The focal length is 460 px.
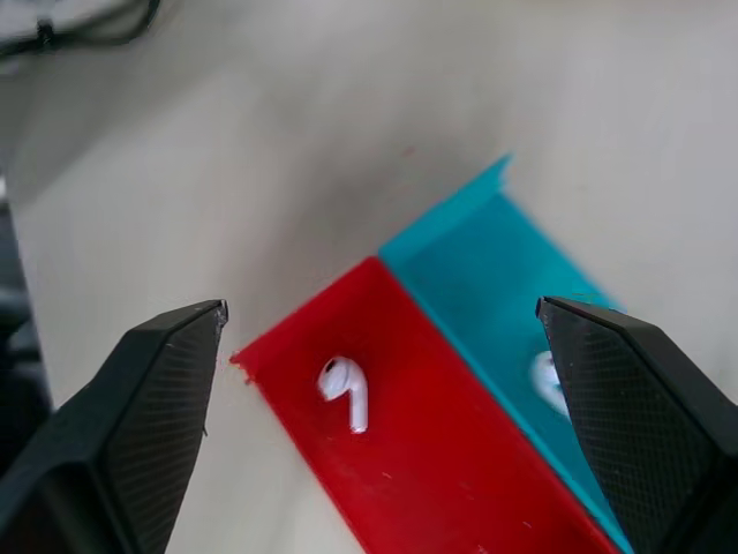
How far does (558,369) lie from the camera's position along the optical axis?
9.5 cm

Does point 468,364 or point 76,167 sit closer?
point 468,364

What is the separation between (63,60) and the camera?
0.904 feet

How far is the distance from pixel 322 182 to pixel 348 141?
2.8 centimetres

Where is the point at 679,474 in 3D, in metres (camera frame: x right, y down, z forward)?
(0.042, 0.027, 0.060)

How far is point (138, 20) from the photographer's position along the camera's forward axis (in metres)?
0.28

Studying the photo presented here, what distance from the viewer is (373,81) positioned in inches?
10.06

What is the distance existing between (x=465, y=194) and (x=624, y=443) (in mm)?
143

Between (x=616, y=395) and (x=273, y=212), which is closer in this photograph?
(x=616, y=395)

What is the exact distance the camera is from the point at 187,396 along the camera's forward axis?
79 mm

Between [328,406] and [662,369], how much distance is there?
0.488 ft

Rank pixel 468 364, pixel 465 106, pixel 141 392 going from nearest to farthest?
pixel 141 392
pixel 468 364
pixel 465 106

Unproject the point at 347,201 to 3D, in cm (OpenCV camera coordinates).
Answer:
(-0.8, -3.8, 23.5)

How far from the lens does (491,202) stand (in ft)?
0.70

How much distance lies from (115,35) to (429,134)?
205 millimetres

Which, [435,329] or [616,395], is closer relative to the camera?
[616,395]

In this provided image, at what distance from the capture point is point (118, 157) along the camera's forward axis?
259 millimetres

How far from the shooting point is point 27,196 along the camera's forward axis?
0.827 ft

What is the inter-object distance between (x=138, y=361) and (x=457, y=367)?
14.9 centimetres

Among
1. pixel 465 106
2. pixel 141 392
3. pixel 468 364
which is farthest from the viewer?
pixel 465 106

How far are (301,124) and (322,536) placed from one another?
7.95 inches

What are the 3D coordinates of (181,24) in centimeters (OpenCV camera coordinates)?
(-11.2, -15.5, 27.8)

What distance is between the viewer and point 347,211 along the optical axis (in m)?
0.23
